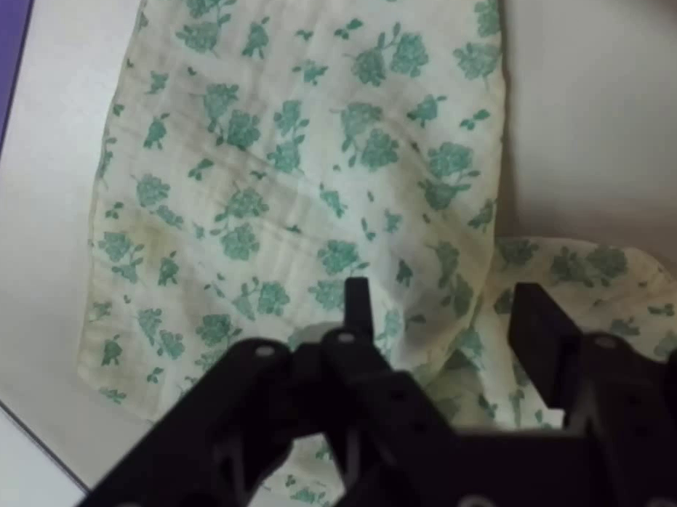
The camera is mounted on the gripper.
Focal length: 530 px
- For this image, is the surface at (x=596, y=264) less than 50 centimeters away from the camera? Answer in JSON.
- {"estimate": true}
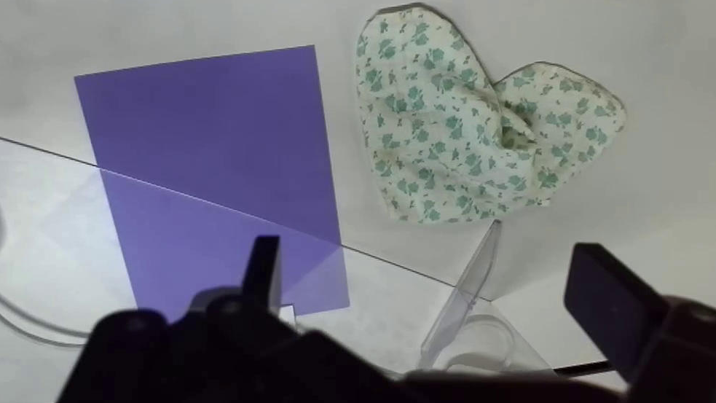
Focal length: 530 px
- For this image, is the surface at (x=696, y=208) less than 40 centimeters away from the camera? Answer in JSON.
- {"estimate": false}
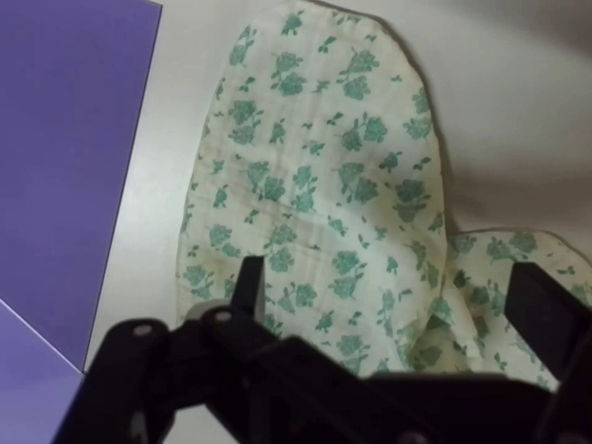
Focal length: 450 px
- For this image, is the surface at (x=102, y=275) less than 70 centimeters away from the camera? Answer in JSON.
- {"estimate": true}
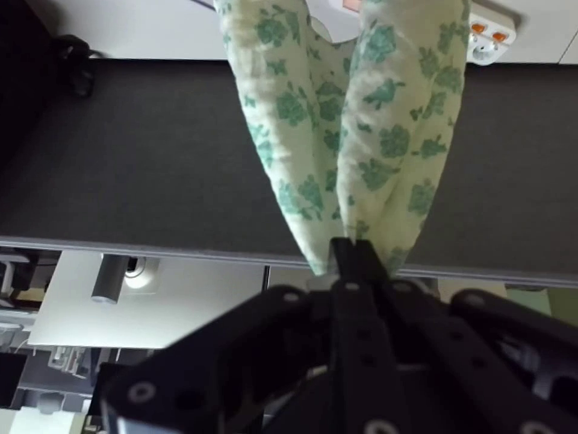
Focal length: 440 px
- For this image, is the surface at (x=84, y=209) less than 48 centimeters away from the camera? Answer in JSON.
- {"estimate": false}
